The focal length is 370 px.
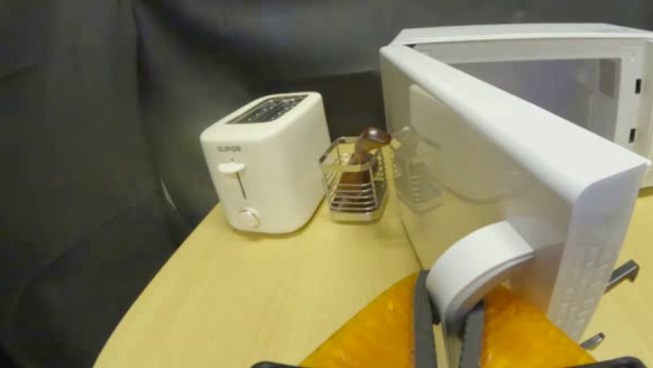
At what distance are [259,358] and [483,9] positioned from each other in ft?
2.637

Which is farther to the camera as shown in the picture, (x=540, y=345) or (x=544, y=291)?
(x=544, y=291)

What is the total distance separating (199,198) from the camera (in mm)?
1010

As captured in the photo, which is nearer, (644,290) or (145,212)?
(644,290)

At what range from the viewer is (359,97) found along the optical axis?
0.763 metres

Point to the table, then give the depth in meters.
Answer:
[250,299], 0.427 meters

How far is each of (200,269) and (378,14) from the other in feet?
2.101

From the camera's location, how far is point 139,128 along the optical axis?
85.2 cm

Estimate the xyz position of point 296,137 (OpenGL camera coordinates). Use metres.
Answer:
(-0.045, 0.076, -0.529)

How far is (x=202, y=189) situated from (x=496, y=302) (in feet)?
3.169

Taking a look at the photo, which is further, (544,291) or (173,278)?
(173,278)

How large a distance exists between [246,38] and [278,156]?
0.429 meters

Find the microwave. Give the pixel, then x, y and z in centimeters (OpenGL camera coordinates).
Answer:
(598, 97), at (38.5, 13.1, -39.0)

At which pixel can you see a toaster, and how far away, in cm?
(267, 158), 47.6 cm

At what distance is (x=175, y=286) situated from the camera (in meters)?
0.457

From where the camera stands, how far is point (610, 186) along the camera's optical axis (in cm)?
8.0

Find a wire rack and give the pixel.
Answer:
[355,181]

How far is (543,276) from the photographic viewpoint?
106 millimetres

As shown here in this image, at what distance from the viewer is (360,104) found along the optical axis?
0.772 m

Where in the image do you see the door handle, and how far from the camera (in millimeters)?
[486, 265], 114 millimeters

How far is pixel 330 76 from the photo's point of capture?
0.754 metres

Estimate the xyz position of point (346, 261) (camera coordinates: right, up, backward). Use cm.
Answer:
(2.0, -11.7, -46.7)
